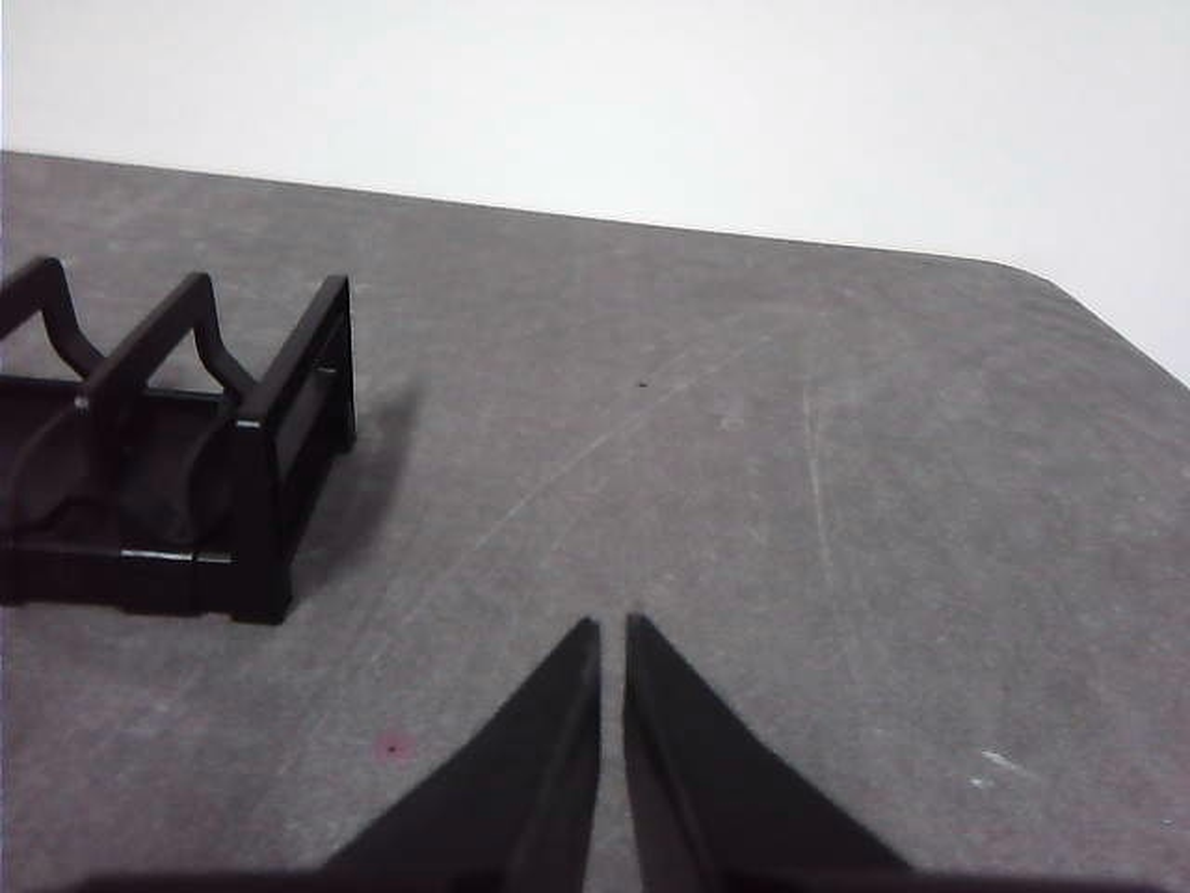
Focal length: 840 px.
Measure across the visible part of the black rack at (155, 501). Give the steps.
Real size ≈ 12.3 cm
Edges: (161, 612), (182, 281)
Size in the image = √((182 − 161)² + (612 − 281)²) = 332 px
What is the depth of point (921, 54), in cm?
65.8
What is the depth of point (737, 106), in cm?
67.0
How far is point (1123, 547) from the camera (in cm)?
38.8
